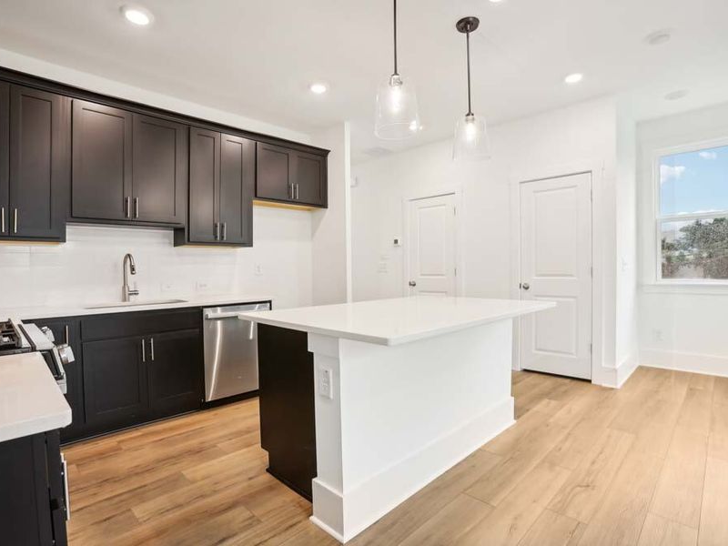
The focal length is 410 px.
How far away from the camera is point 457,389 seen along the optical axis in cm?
241

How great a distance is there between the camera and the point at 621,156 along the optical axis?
12.4 feet

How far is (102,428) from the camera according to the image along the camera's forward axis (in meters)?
2.78

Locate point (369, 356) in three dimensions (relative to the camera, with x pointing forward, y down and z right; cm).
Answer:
(185, 38, 2)

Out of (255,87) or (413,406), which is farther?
(255,87)

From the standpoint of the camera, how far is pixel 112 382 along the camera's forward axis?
9.25 feet

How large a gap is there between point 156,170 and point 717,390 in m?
5.10

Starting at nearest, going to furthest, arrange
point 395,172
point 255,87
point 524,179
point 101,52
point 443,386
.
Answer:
point 443,386 → point 101,52 → point 255,87 → point 524,179 → point 395,172

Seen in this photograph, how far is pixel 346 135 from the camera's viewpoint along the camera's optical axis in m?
4.31

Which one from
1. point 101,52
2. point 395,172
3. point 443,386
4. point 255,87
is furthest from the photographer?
point 395,172

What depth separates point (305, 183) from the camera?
430 centimetres

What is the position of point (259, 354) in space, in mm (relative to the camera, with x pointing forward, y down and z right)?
(2281, 457, -584)

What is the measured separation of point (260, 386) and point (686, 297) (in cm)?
434

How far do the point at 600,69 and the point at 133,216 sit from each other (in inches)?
149

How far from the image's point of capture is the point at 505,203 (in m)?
4.29

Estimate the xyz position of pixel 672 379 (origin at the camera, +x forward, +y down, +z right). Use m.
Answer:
(3.89, 1.03, 2.96)

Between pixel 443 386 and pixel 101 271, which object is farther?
pixel 101 271

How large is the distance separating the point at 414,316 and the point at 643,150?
3940 millimetres

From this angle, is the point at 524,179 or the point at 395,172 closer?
the point at 524,179

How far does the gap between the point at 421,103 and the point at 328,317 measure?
2634 mm

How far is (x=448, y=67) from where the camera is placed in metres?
3.10

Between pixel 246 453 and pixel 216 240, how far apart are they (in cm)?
189

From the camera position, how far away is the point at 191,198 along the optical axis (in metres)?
3.46
